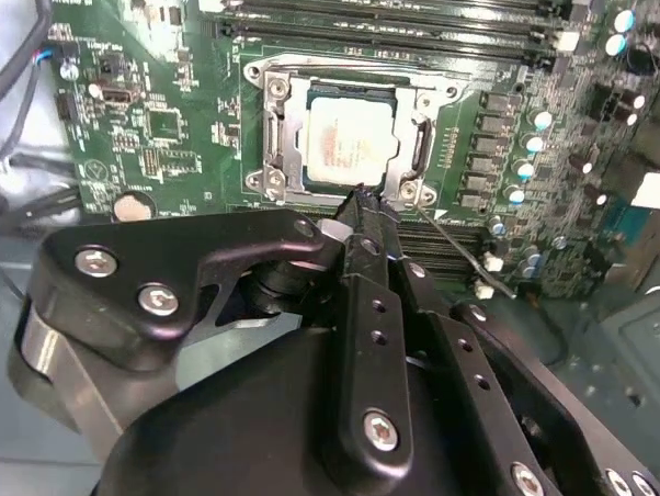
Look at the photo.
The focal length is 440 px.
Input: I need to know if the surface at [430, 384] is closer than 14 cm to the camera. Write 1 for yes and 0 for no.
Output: 1
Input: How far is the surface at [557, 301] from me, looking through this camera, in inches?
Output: 10.6 in, roughly.
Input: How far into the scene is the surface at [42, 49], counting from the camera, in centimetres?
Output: Approximately 18.3 cm.
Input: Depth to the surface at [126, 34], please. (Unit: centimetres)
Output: Around 19.5 cm.
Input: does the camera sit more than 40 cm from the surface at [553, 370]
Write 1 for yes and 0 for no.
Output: 0
